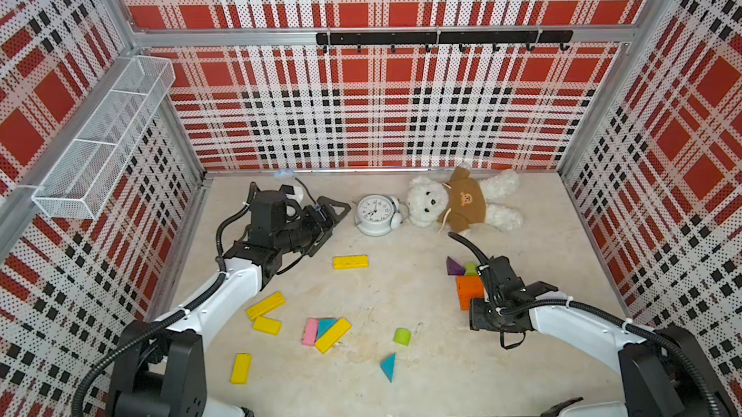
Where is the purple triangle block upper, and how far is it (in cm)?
(453, 269), 99.7 cm
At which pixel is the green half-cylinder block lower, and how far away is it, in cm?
(403, 337), 89.5 cm
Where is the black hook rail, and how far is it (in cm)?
(531, 38), 90.6 cm
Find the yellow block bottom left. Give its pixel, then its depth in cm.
(241, 364), 85.0 cm
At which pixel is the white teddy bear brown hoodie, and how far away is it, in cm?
(466, 198), 106.3 cm
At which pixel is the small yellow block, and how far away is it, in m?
(266, 326), 0.907 m
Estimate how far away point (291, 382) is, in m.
0.840
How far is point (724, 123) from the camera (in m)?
0.716
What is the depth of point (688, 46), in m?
0.796
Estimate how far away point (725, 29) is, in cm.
71.3
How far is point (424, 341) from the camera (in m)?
0.890
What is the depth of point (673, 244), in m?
0.843
